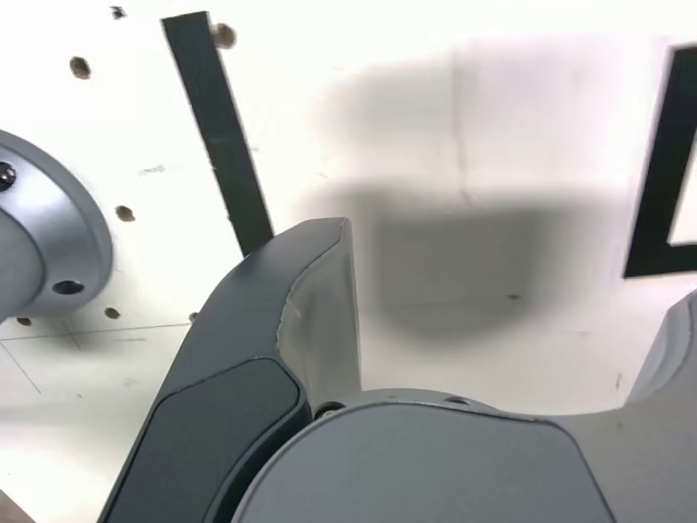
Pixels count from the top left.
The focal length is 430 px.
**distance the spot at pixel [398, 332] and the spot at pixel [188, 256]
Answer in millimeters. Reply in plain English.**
The 3D distance between the spot at pixel [398, 332] and the spot at pixel [188, 256] comes to 122 mm.

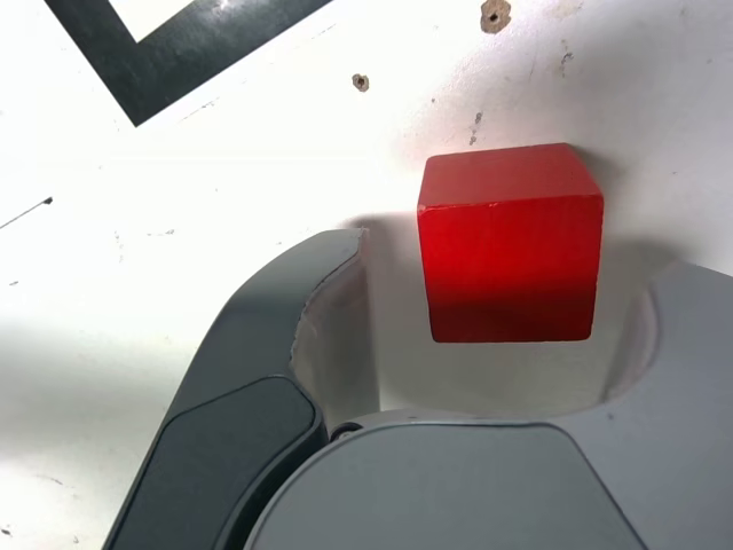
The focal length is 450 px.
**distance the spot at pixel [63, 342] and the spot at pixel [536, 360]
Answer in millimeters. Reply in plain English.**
The 3D distance between the spot at pixel [63, 342] and the spot at pixel [536, 360] comes to 210 mm.

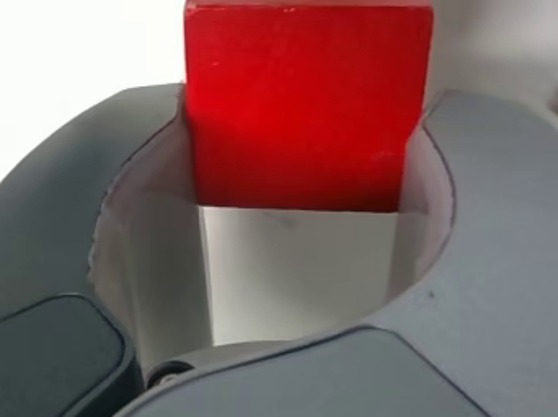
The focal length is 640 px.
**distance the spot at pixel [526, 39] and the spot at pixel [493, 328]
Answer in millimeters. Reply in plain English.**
The 3D distance between the spot at pixel [526, 39] and the spot at pixel [493, 328] comes to 126 mm.

